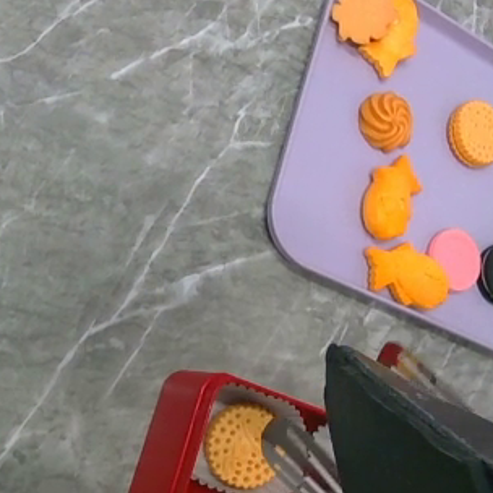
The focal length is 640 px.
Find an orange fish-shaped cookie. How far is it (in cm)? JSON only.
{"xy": [417, 279], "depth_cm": 41.7}
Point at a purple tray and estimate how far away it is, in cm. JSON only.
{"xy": [326, 162], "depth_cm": 42.0}
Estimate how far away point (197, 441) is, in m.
0.31
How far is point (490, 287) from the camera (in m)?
0.45
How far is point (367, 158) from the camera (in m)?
0.43
